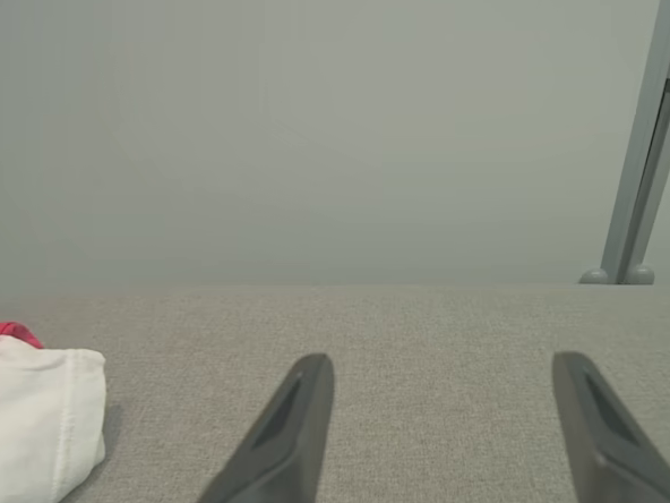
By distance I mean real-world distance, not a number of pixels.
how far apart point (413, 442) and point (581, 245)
Best guess: 55 cm.
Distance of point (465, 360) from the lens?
It's about 33 cm away.
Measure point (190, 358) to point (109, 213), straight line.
44 cm
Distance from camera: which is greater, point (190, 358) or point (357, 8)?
Point (357, 8) is the farther one.
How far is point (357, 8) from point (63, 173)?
Just about 39 cm.
